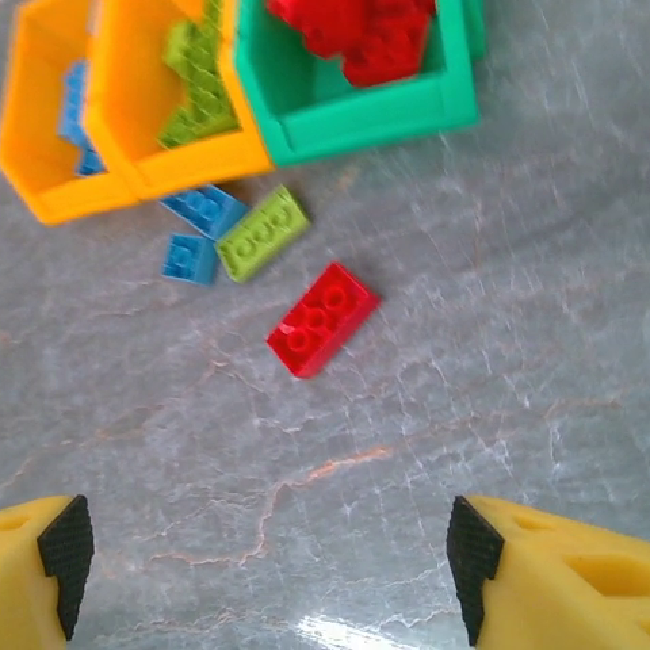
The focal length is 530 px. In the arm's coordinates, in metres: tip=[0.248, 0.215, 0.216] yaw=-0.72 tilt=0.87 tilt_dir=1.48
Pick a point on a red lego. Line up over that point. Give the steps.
Red lego: at (337, 304)
Spot straight below the gripper: (508, 466)
Gap right in the image ~ -0.080 m
Gap up in the image ~ 0.090 m
Image right, in the arm's axes = (cos(yaw), sin(yaw)) = (cos(-0.72), sin(-0.72)) = (0.752, -0.659)
Image up, in the arm's axes = (-sin(yaw), cos(yaw)) = (0.659, 0.752)
Move = gap right * image right + gap up * image up = -0.080 * (0.752, -0.659) + 0.090 * (0.659, 0.752) = (-0.001, 0.120) m
New position = tip + move = (0.248, 0.215) + (-0.001, 0.120) = (0.247, 0.335) m
Distance to move = sqrt((-0.001)**2 + 0.120**2) = 0.120 m
Already lined up (within 0.02 m)? 0.120 >= 0.02, so no
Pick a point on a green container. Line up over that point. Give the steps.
Green container: at (310, 114)
Spot straight below the gripper: (508, 466)
Gap right in the image ~ -0.076 m
Gap up in the image ~ 0.193 m
Image right, in the arm's axes = (cos(yaw), sin(yaw)) = (cos(-0.72), sin(-0.72)) = (0.752, -0.659)
Image up, in the arm's axes = (-sin(yaw), cos(yaw)) = (0.659, 0.752)
Move = gap right * image right + gap up * image up = -0.076 * (0.752, -0.659) + 0.193 * (0.659, 0.752) = (0.070, 0.195) m
New position = tip + move = (0.248, 0.215) + (0.070, 0.195) = (0.318, 0.410) m
Distance to move = sqrt(0.070**2 + 0.195**2) = 0.207 m
Already lined up (within 0.02 m)? 0.207 >= 0.02, so no
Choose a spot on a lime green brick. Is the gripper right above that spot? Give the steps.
Lime green brick: at (278, 222)
Spot straight below the gripper: (508, 466)
Gap right in the image ~ -0.123 m
Gap up in the image ~ 0.151 m
Image right, in the arm's axes = (cos(yaw), sin(yaw)) = (cos(-0.72), sin(-0.72)) = (0.752, -0.659)
Image up, in the arm's axes = (-sin(yaw), cos(yaw)) = (0.659, 0.752)
Move = gap right * image right + gap up * image up = -0.123 * (0.752, -0.659) + 0.151 * (0.659, 0.752) = (0.007, 0.195) m
New position = tip + move = (0.248, 0.215) + (0.007, 0.195) = (0.255, 0.410) m
Distance to move = sqrt(0.007**2 + 0.195**2) = 0.195 m
Lined up (within 0.02 m)? 0.195 >= 0.02, so no
